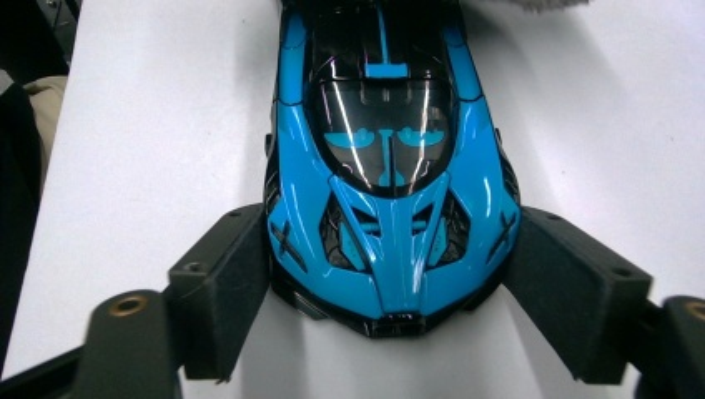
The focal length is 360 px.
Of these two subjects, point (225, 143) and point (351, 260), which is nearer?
point (351, 260)

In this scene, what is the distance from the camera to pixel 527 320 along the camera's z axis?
0.103m

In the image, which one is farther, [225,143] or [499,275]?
[225,143]

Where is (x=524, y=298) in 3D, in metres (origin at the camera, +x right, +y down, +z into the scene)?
(0.039, 0.023, 0.082)

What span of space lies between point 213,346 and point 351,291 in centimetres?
2.9

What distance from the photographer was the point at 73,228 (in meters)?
0.112

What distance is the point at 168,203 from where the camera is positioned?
0.116 m

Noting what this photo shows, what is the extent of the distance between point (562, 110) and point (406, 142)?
0.282 feet

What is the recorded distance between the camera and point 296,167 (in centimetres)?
8.6

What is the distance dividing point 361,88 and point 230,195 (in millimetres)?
56

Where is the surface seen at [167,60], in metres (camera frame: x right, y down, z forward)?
(-0.074, -0.056, 0.144)

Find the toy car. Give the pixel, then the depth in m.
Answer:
[386,167], 0.086 m

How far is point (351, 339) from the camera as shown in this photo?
99 mm

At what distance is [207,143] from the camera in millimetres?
127

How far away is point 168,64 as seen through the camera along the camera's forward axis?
0.143 meters

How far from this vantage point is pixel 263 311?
10.2 centimetres

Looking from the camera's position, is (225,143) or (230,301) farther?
(225,143)

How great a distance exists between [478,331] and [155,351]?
0.084 metres
